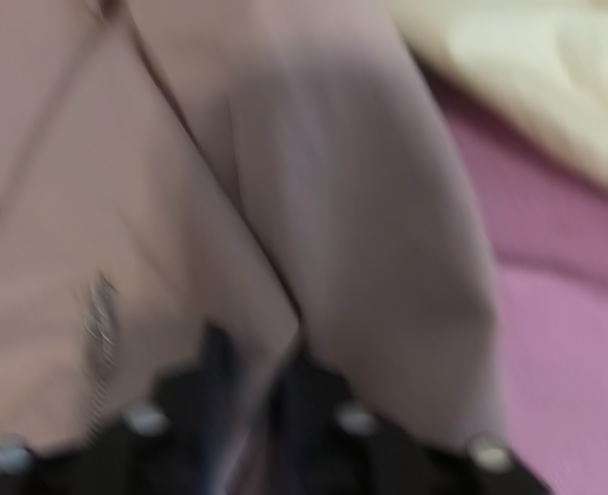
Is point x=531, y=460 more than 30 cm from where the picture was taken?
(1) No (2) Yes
(1) No
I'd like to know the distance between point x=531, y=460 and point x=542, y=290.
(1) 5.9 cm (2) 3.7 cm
(1) 5.9 cm
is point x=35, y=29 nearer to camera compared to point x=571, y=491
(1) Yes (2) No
(2) No
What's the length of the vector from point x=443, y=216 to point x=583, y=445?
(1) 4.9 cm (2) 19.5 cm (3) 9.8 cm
(3) 9.8 cm
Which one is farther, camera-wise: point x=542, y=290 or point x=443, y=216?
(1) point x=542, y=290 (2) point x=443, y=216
(1) point x=542, y=290
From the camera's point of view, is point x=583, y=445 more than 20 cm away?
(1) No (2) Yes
(1) No
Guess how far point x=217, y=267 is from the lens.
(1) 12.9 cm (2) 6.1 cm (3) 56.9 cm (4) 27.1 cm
(1) 12.9 cm
